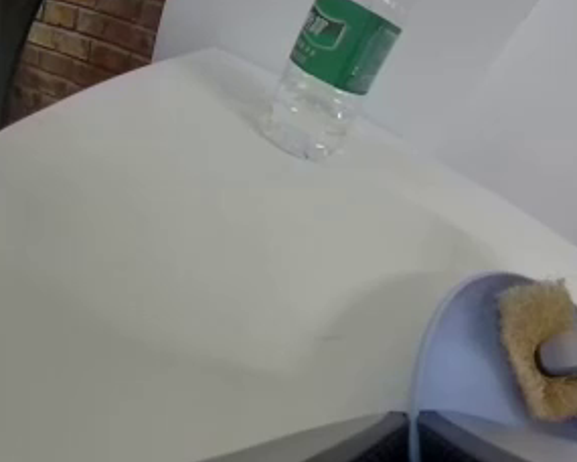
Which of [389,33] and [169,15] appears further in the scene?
[169,15]

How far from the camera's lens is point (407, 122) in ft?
1.200

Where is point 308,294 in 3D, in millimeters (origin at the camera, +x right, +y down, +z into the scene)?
(9, 32, 151)

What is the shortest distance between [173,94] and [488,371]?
0.306 meters

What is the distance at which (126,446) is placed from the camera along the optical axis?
3.32 inches

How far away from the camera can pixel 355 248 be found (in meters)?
0.187

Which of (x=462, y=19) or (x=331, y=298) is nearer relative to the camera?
(x=331, y=298)

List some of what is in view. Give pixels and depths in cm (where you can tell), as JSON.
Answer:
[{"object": "clear water bottle", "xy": [353, 23]}, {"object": "sponge", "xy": [539, 349], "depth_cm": 12.6}]

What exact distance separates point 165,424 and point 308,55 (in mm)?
214

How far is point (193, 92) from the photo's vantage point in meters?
0.270

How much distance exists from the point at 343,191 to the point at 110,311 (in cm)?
17.0

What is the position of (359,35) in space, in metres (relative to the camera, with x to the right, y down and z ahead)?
(0.037, -0.124, 0.175)

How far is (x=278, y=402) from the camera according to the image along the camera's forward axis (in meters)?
0.108

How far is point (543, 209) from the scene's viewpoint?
0.418m

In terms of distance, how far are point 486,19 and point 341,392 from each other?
0.398 m

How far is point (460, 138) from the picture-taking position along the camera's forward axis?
0.387m

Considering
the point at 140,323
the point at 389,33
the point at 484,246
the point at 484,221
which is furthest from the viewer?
the point at 484,221

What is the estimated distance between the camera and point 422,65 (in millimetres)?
321
